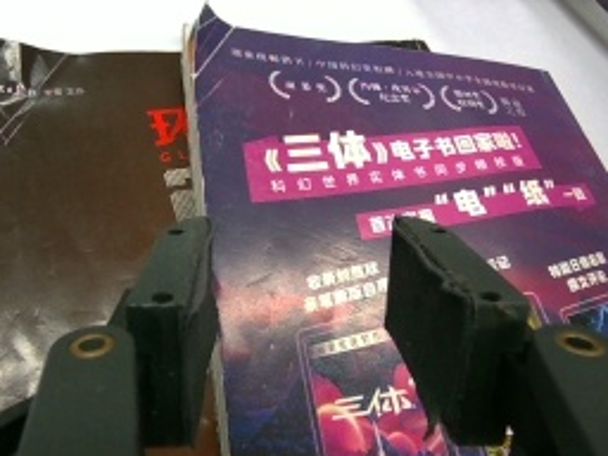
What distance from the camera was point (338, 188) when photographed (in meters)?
0.180

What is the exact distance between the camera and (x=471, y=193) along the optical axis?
199mm

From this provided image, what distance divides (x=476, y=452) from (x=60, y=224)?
13.6 centimetres

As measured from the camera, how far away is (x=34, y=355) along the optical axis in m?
0.129

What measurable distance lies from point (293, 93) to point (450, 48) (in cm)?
10.9

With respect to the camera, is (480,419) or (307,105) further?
(307,105)

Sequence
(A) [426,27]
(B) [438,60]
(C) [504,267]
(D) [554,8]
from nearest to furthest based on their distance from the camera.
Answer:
(C) [504,267], (B) [438,60], (A) [426,27], (D) [554,8]

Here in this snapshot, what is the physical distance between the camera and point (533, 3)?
0.310 metres

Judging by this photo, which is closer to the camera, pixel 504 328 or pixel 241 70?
pixel 504 328

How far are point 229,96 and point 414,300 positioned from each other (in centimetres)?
11.8

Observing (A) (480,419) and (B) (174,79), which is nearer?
(A) (480,419)

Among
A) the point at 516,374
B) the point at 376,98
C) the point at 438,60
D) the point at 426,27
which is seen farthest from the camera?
the point at 426,27

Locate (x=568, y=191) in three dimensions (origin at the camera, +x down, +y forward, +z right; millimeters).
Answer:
(-15, 218, 107)

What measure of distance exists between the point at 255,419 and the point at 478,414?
0.235 ft

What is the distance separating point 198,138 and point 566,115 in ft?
0.578

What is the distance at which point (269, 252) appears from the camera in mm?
159

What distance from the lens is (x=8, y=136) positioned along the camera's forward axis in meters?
0.155

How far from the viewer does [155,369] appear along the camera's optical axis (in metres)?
0.072

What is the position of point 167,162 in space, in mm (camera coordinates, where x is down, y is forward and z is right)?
(-22, 171, -46)

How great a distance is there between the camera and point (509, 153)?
21.8 centimetres

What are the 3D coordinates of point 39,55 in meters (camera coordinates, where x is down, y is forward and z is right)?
(-0.061, 0.173, -0.093)

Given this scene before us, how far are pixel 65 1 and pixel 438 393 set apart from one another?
205mm

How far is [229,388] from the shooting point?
5.31 inches
